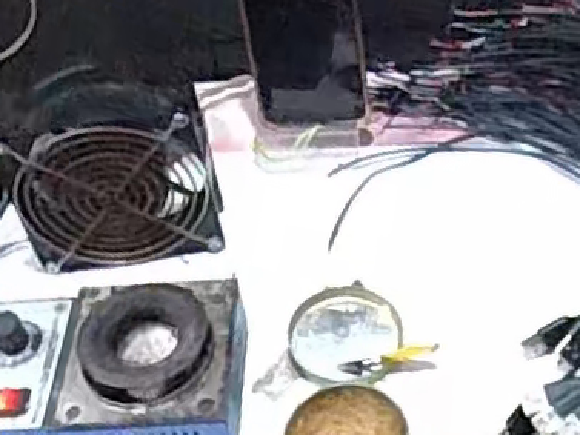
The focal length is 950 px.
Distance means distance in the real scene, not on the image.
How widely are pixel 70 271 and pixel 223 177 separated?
0.12 m

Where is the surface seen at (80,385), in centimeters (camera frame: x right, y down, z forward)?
(-11.0, 8.9, 51.5)

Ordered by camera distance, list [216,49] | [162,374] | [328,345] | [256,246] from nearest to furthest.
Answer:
1. [162,374]
2. [328,345]
3. [256,246]
4. [216,49]

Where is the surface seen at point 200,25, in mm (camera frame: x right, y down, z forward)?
(-66, -143, 714)

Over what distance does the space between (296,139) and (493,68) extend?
0.504 feet

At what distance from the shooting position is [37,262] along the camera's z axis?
2.080 feet

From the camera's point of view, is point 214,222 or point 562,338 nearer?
point 562,338

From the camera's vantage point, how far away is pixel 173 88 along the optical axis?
1.903 feet

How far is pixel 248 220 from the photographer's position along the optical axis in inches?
25.16

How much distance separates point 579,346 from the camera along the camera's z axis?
1.692 ft

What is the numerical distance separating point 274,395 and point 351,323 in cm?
6.2

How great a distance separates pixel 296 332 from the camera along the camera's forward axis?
0.56m

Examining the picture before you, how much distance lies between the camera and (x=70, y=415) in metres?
0.51

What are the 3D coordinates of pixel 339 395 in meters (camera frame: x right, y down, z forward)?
(0.026, 0.094, 0.503)

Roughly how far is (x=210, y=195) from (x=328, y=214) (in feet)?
0.26

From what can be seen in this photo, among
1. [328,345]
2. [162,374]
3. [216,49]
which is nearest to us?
[162,374]

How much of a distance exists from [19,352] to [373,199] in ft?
0.79

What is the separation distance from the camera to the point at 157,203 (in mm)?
596

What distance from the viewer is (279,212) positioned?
639 millimetres

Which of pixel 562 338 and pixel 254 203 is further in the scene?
pixel 254 203

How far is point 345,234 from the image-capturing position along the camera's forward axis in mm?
619

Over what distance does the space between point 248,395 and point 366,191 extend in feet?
0.55
